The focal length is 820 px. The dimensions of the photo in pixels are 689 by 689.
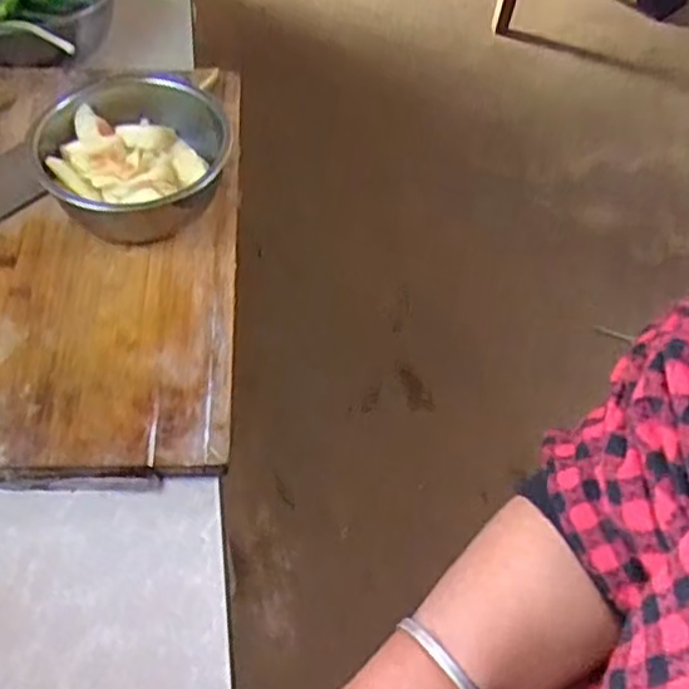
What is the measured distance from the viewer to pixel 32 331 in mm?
649

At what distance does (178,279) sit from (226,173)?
0.130 m

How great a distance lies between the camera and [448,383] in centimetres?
178.1

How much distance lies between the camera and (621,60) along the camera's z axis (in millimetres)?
2000

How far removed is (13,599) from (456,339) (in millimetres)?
1310

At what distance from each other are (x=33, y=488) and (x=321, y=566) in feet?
2.495

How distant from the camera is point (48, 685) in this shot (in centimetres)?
50.6

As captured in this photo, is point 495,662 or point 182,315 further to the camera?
point 182,315

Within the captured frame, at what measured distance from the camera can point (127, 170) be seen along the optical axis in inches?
28.18

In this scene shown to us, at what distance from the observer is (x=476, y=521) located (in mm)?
1846

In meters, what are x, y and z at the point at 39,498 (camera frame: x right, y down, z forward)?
(-0.225, 0.114, 0.587)

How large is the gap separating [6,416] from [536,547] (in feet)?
1.385

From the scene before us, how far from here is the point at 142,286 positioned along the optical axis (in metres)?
0.672

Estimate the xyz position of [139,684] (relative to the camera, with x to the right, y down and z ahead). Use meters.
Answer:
(-0.132, 0.220, 0.511)

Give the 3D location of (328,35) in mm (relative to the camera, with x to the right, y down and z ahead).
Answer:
(-46, -788, 2162)

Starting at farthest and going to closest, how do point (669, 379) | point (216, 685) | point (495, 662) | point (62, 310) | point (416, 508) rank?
point (416, 508)
point (62, 310)
point (216, 685)
point (495, 662)
point (669, 379)

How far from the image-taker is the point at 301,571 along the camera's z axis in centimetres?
127.9

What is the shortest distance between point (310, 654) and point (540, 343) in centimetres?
88.5

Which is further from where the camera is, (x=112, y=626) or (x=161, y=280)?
(x=161, y=280)

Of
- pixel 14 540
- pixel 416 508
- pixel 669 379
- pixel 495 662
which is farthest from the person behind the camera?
pixel 416 508

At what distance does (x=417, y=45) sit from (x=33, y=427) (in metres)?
1.685

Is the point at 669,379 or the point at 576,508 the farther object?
the point at 576,508

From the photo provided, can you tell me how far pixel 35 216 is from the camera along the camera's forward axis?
2.306 feet
